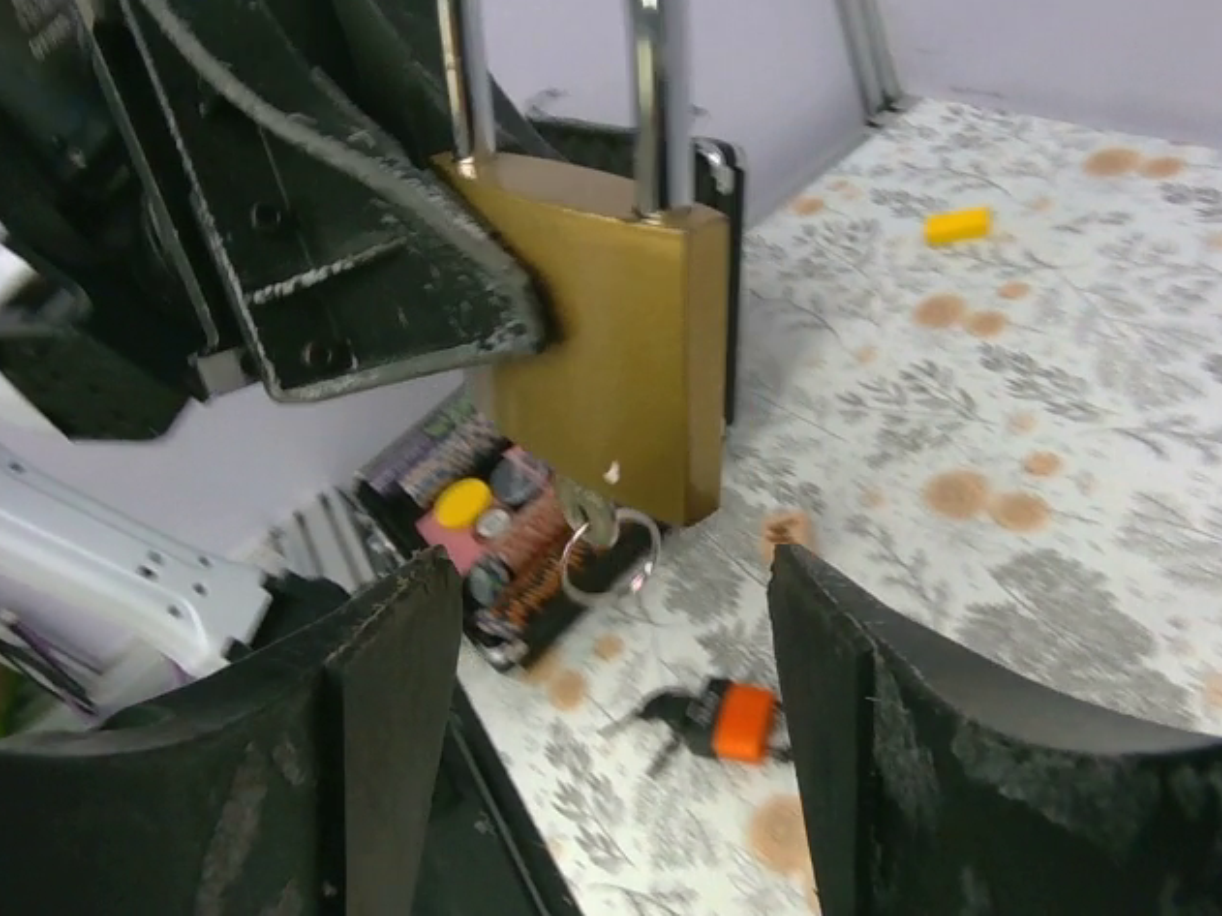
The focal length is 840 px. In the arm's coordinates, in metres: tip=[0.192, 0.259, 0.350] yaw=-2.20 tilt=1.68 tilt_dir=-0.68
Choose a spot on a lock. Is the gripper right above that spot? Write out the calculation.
Lock: at (612, 345)
Going straight down, the gripper lands: below the picture
Gap right in the picture ≈ 0.017 m
Gap up in the picture ≈ 0.010 m
Picture right, in the arm's axes = (cos(yaw), sin(yaw)) = (cos(-2.20), sin(-2.20)) = (-0.589, -0.808)
Picture up, in the arm's axes = (-sin(yaw), cos(yaw)) = (0.808, -0.589)
Move = gap right × picture right + gap up × picture up = 0.017 × (-0.589, -0.808) + 0.010 × (0.808, -0.589) = (-0.002, -0.020) m
Goal = tip + move = (0.192, 0.259) + (-0.002, -0.020) = (0.190, 0.239) m
Distance to move = √((-0.002)² + (-0.020)²) = 0.02010 m
Lined up (within 0.02 m)? 0.02010 ≥ 0.02, so no
